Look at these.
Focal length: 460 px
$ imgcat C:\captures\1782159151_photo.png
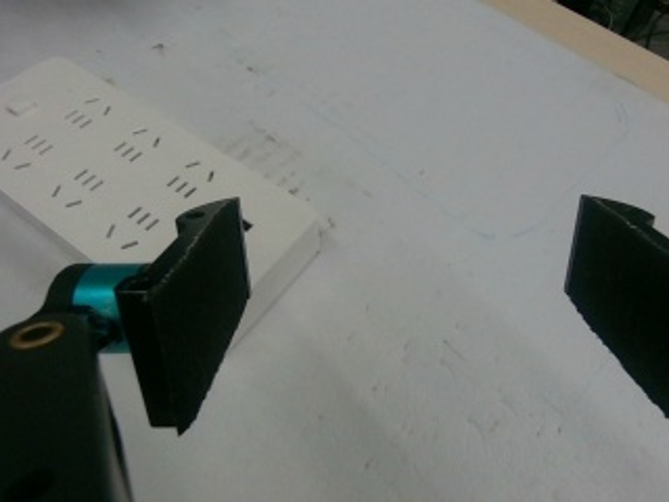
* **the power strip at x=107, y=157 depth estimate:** 25.4 centimetres.
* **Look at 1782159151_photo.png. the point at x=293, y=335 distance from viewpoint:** 22.7 centimetres.
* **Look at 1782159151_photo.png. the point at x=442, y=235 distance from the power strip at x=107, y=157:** 18.8 centimetres.
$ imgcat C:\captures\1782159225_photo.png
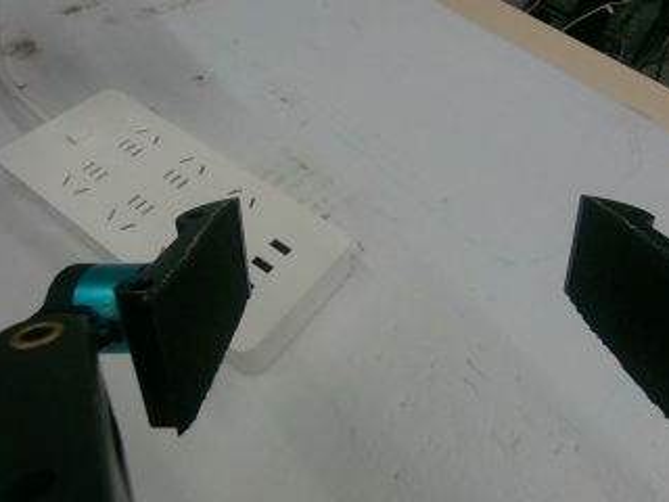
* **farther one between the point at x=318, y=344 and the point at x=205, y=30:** The point at x=205, y=30.
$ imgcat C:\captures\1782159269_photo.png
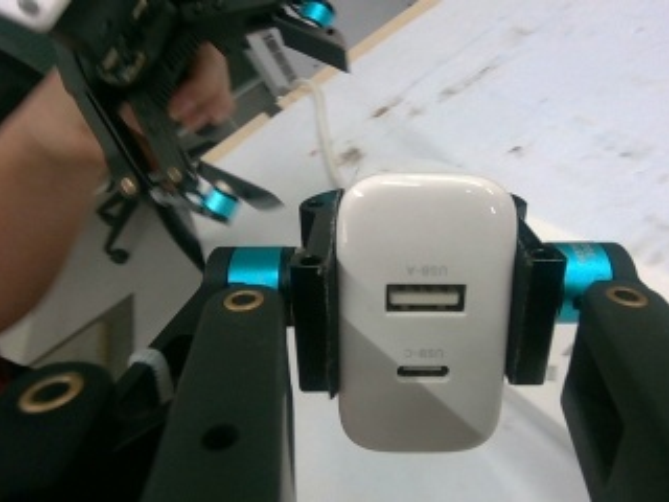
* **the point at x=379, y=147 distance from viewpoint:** 41.8 centimetres.
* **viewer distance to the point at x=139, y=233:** 199.3 centimetres.
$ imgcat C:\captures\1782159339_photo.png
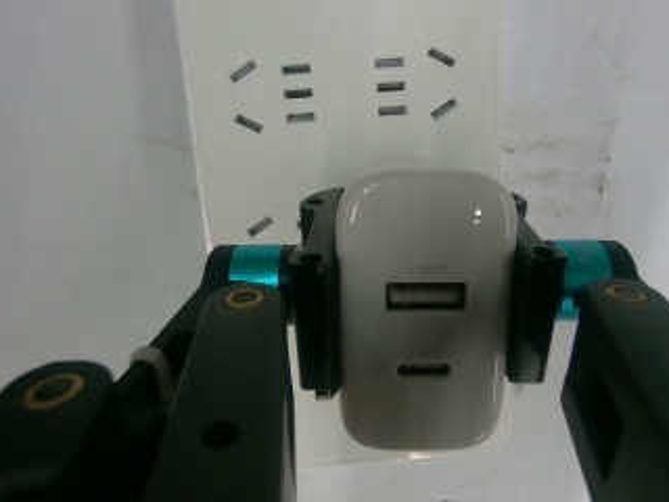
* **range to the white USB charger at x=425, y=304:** 8.9 centimetres.
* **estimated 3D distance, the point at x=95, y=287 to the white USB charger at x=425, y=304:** 12.5 centimetres.
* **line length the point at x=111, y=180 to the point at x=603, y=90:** 16.9 centimetres.
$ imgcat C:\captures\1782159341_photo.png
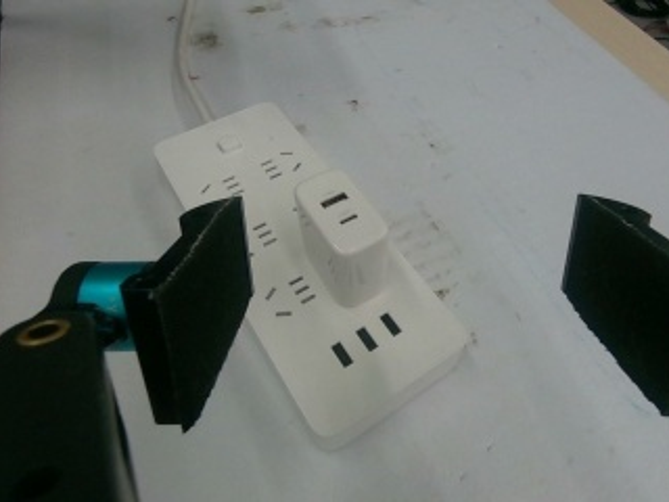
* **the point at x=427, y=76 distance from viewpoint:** 37.8 centimetres.
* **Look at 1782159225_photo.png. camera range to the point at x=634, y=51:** 142.3 centimetres.
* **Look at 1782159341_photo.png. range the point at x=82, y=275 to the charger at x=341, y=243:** 12.0 centimetres.
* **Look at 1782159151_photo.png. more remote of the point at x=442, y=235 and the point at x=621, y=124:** The point at x=621, y=124.
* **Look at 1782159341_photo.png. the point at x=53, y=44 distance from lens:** 41.6 centimetres.
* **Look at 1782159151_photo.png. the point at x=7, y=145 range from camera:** 26.0 centimetres.
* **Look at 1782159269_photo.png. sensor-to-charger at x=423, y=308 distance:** 8.9 centimetres.
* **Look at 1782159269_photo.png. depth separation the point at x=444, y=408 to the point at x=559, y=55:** 28.6 centimetres.
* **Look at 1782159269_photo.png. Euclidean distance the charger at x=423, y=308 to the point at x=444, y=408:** 2.2 centimetres.
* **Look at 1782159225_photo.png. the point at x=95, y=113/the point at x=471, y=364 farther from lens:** The point at x=95, y=113.
